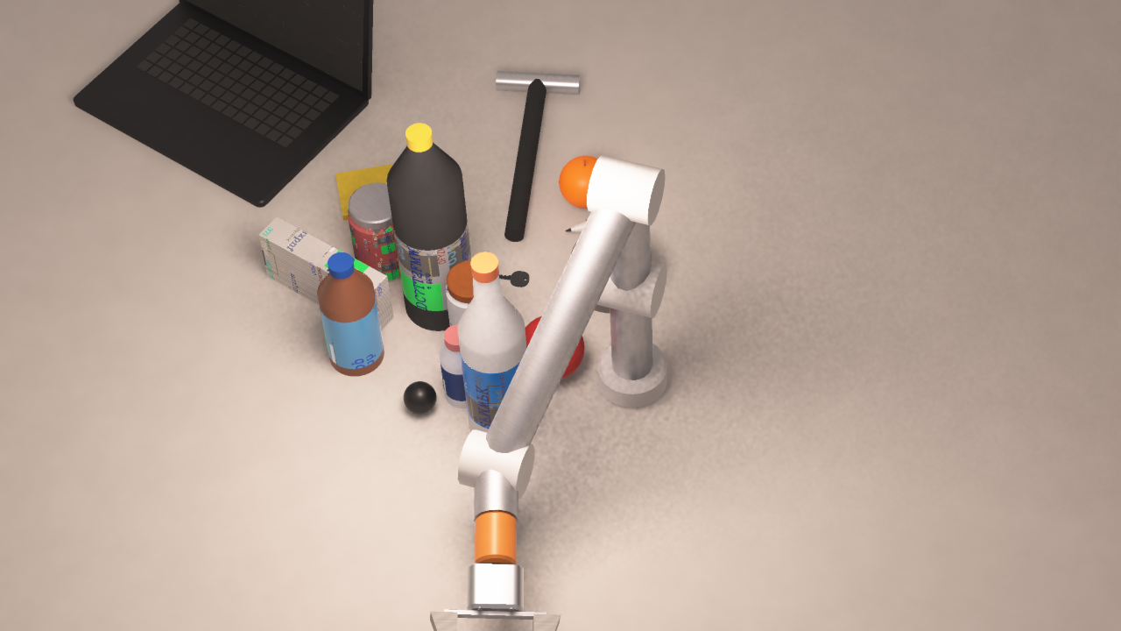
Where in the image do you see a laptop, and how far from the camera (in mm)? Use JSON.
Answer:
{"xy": [241, 87], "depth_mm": 3129}

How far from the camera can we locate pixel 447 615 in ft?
8.217

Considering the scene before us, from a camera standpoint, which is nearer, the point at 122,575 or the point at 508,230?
the point at 122,575

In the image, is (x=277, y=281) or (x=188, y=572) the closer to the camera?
(x=188, y=572)

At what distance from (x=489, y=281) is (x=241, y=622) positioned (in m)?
0.480

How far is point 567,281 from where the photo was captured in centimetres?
254.7

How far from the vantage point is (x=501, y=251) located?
2.953 meters

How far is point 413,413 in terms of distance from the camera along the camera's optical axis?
9.146ft

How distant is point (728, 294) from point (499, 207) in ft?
1.057

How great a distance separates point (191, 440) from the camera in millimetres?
2792

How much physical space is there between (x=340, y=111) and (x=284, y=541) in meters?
0.660

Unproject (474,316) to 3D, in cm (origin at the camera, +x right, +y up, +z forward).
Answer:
(-9.6, -0.1, 260.5)

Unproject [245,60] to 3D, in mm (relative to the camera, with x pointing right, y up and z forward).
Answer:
(-424, 342, 3159)

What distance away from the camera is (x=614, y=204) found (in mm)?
2516

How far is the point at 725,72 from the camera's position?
10.263 feet

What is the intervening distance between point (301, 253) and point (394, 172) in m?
0.215

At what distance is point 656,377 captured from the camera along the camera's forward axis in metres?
2.779

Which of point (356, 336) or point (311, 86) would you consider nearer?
point (356, 336)
